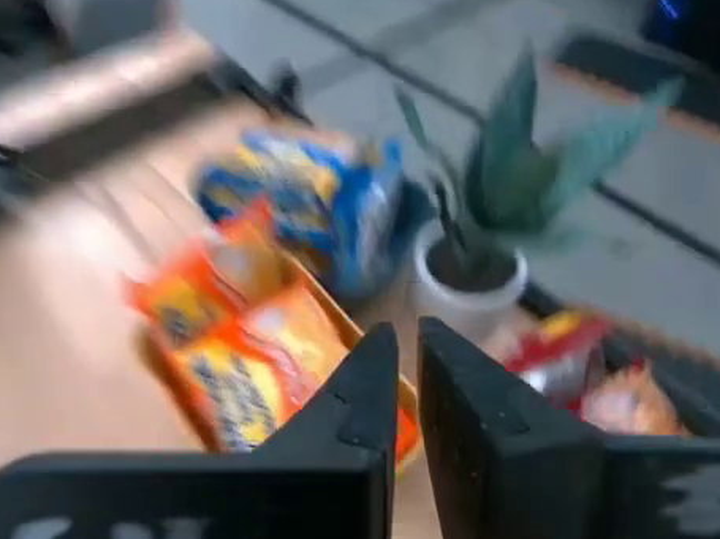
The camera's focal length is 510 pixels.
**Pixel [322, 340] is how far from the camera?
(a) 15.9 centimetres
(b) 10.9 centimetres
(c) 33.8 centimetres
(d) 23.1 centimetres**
c

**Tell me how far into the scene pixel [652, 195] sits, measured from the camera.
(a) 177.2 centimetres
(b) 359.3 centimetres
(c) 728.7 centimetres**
a

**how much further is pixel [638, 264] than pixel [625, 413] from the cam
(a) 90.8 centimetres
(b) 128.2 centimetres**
b

